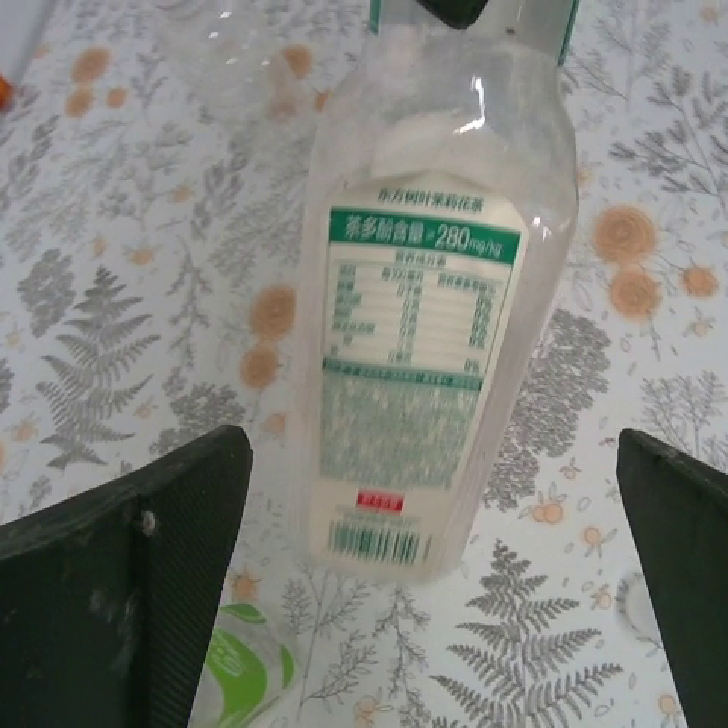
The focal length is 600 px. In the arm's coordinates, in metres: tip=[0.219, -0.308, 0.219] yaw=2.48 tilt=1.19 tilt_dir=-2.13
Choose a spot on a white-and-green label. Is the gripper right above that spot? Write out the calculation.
White-and-green label: pixel (422, 304)
Going straight down, the gripper lands at: (430, 440)
Gap right in the image ≈ 0.007 m
Gap up in the image ≈ 0.024 m
Image right, in the arm's axes = (cos(yaw), sin(yaw)) = (cos(2.48), sin(2.48)) = (-0.789, 0.614)
Image up, in the arm's axes = (-sin(yaw), cos(yaw)) = (-0.614, -0.789)
Move = gap right × image right + gap up × image up = 0.007 × (-0.789, 0.614) + 0.024 × (-0.614, -0.789) = (-0.020, -0.015) m
New position = tip + move = (0.219, -0.308) + (-0.020, -0.015) = (0.199, -0.323) m
Distance to move = √((-0.020)² + (-0.015)²) = 0.025 m
Lined up (within 0.02 m)? 0.025 ≥ 0.02, so no
